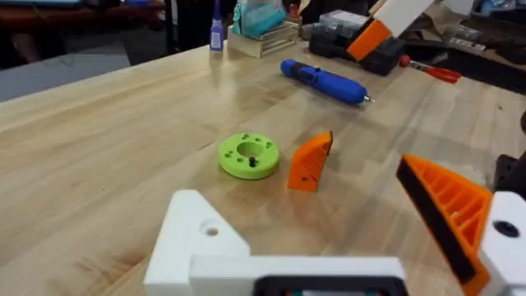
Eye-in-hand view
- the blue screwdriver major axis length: 214 mm.
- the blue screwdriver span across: 44 mm.
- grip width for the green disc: 84 mm.
